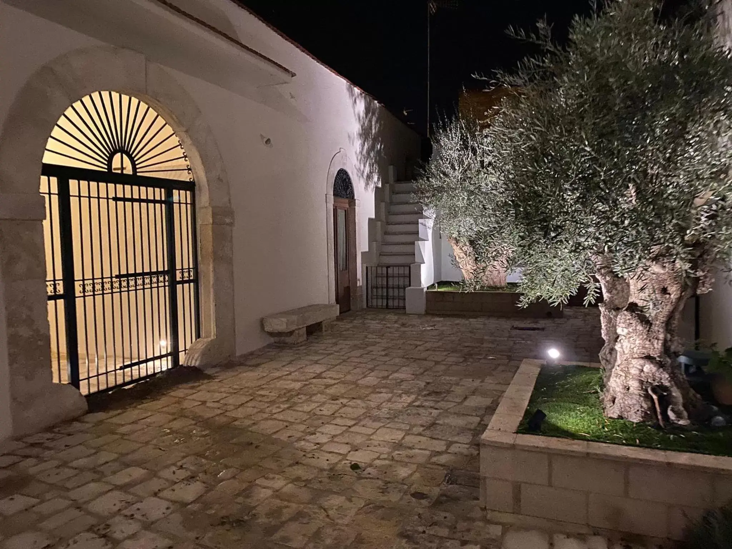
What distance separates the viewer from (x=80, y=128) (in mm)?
6906

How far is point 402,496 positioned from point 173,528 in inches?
53.8

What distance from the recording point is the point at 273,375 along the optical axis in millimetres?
6137

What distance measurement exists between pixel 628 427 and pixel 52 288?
5.01 meters

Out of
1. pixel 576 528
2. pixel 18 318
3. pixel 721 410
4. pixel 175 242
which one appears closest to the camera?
pixel 576 528

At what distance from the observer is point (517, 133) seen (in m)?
3.68

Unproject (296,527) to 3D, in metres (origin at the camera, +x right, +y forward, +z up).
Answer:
(-0.39, 2.94, -1.43)

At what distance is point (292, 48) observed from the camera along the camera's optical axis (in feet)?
27.6

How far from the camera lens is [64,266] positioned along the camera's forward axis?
4.98 m

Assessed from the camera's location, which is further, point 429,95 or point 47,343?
point 429,95

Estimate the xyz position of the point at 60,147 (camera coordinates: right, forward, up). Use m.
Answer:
(-4.12, 7.01, 1.71)

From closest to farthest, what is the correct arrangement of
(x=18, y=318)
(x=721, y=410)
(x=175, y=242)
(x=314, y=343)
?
(x=721, y=410), (x=18, y=318), (x=175, y=242), (x=314, y=343)

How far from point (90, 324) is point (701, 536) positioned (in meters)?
7.39

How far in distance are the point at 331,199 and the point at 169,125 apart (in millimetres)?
4173

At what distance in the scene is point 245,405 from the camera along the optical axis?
5074 mm

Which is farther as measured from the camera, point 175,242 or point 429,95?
point 429,95

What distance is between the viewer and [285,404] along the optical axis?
5.10 metres

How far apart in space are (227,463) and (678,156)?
353 cm

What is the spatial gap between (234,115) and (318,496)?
5301mm

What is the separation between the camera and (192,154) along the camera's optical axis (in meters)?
6.30

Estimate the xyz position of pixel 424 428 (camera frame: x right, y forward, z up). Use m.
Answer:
(0.50, 4.43, -1.31)

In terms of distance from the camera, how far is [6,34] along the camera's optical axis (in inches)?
165

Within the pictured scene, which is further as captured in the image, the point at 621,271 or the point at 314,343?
the point at 314,343
